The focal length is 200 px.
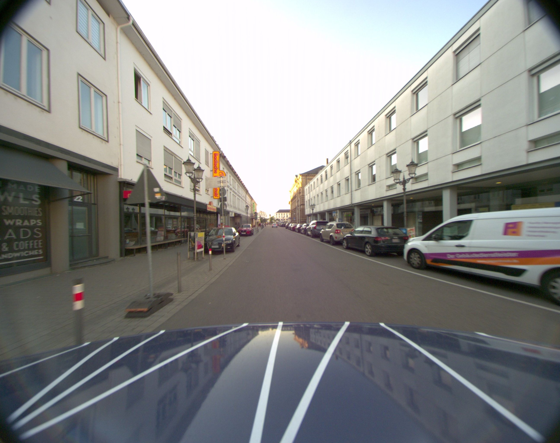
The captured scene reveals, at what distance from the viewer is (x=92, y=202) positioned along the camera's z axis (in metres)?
8.45

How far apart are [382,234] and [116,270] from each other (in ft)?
35.7

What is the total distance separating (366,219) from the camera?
28.7m

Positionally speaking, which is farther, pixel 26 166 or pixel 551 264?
pixel 26 166

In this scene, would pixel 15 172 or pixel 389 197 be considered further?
pixel 389 197

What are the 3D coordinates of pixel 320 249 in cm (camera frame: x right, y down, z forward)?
(246, 158, 1231)

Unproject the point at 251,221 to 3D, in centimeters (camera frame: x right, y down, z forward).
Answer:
(-1114, -91, 7370)

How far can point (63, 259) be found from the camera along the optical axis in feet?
21.9

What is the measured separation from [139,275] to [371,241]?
29.9 feet

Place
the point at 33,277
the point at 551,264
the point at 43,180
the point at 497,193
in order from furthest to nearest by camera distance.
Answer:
the point at 497,193 > the point at 33,277 > the point at 43,180 > the point at 551,264

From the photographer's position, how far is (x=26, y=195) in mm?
5996

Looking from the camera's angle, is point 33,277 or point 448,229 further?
point 33,277

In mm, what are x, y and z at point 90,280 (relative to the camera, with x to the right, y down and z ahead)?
(-6114, 1800, 6294)

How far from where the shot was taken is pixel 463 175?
1042cm

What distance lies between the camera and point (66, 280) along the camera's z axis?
6.28 meters

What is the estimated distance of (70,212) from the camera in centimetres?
747

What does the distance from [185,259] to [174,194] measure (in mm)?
6908

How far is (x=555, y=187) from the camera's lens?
1125cm

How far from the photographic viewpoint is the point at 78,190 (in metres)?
6.40

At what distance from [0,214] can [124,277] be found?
343 cm

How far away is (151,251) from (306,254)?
30.4 ft

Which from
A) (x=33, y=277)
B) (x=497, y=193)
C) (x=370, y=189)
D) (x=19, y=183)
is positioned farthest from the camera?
(x=370, y=189)

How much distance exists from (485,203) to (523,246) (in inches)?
807
